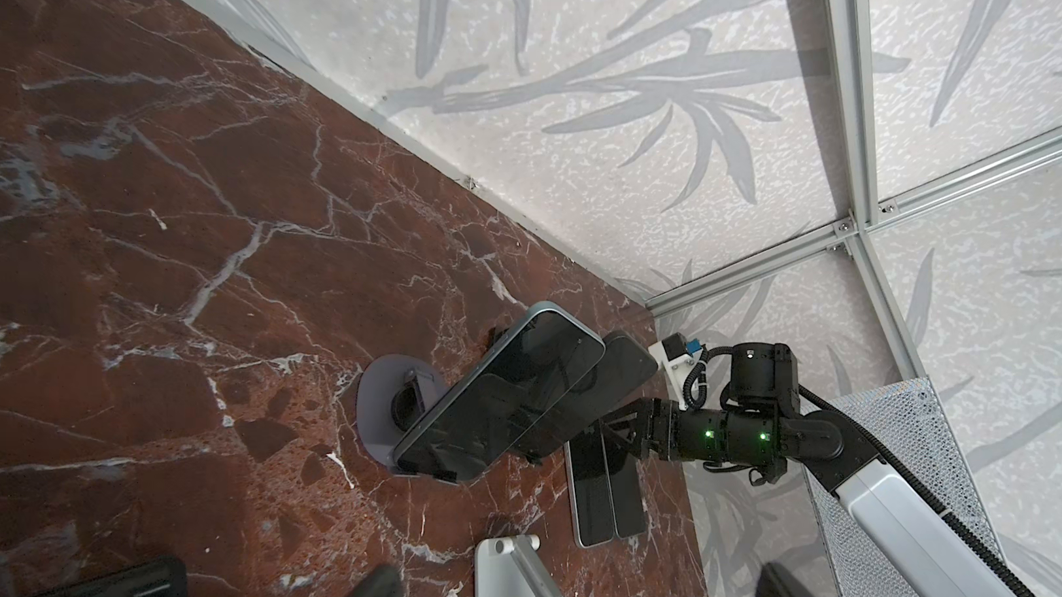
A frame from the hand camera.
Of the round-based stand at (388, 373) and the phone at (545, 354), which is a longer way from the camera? The round-based stand
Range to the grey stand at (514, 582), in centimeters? About 36.8 centimeters
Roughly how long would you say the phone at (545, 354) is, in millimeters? About 147 millimeters
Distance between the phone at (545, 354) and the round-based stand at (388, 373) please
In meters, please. About 0.140 meters
